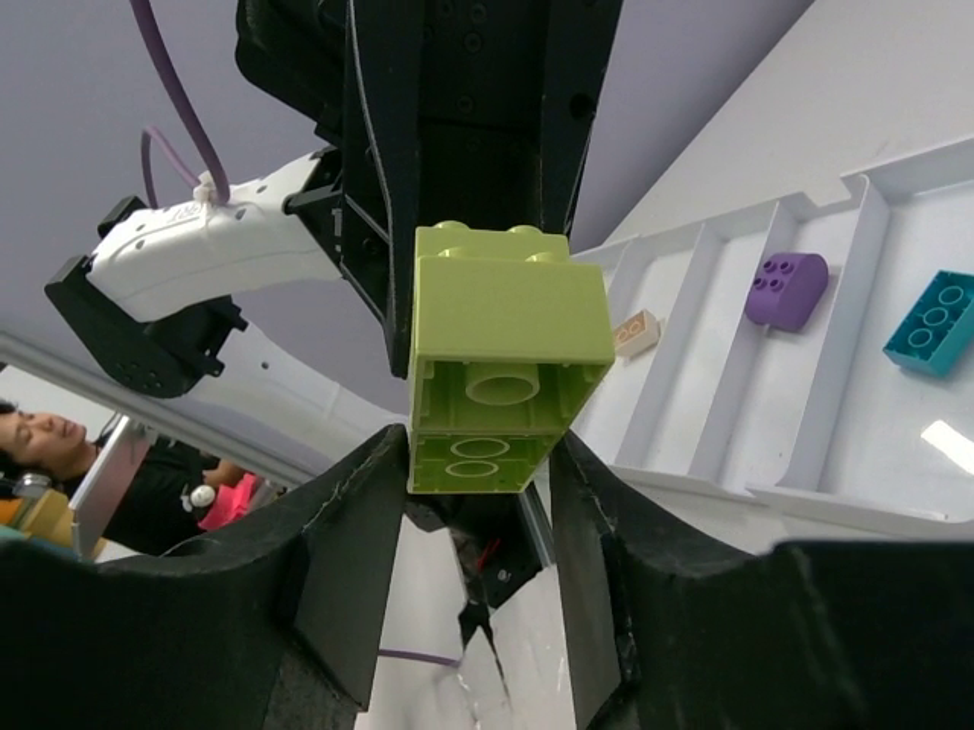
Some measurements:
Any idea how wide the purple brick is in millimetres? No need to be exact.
51 mm
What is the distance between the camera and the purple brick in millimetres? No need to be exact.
451 mm
